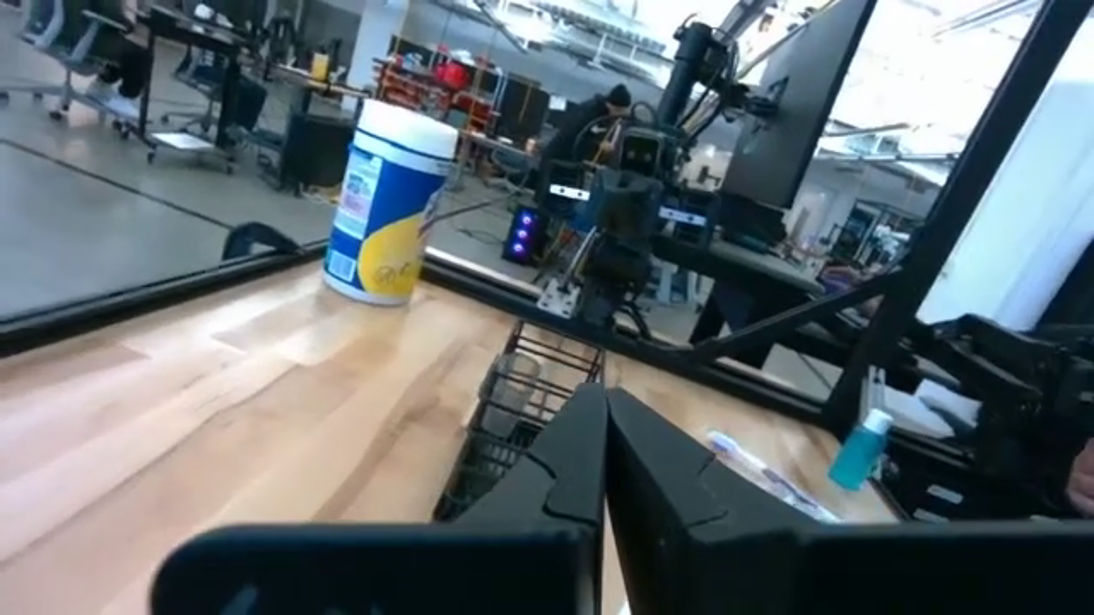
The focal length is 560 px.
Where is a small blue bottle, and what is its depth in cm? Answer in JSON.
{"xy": [864, 445], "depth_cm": 47.6}
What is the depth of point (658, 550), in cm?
6.9
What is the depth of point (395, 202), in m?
0.481
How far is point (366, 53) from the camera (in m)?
4.001
